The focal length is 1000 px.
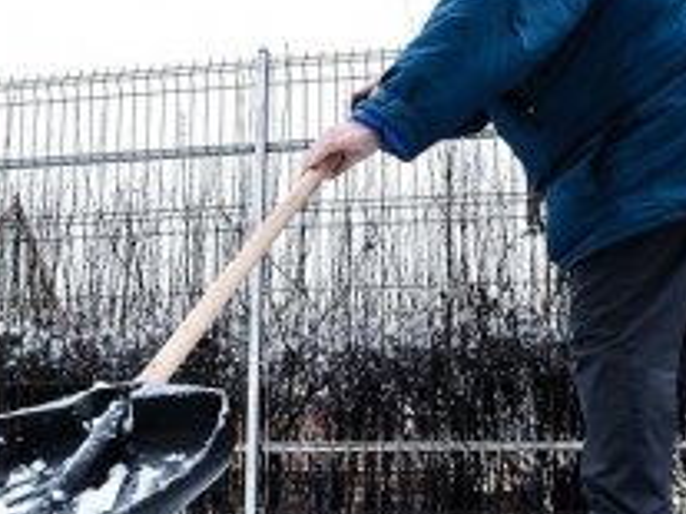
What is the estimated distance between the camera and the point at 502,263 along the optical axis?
4.95 metres

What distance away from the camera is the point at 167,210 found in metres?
5.36

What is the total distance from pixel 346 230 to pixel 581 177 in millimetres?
2786

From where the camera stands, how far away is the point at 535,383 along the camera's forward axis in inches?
186

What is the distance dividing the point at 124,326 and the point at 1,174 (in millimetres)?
1301

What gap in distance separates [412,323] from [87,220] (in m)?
1.91

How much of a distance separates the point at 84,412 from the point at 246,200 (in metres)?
2.99

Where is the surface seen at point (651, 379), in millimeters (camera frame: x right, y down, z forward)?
(682, 274, 2192)

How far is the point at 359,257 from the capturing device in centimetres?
506

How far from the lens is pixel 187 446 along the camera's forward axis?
7.29 ft

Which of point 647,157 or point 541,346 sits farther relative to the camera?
point 541,346

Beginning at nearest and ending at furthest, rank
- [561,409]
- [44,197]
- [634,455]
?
[634,455], [561,409], [44,197]

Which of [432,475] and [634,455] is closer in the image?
[634,455]

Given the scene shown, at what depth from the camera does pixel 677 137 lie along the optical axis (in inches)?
89.8

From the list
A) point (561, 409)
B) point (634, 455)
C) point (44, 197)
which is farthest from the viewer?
point (44, 197)

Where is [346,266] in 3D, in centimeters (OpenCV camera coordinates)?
(2, 6, 503)

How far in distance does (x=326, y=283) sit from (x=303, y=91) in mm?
1066

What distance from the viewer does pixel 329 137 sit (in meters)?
2.21

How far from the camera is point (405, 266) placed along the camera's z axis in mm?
5032

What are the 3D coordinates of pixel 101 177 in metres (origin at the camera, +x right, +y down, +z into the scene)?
(-1.34, -0.43, 5.56)

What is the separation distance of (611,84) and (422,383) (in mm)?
2691

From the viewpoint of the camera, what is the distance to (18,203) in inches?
219

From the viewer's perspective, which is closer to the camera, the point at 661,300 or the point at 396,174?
the point at 661,300
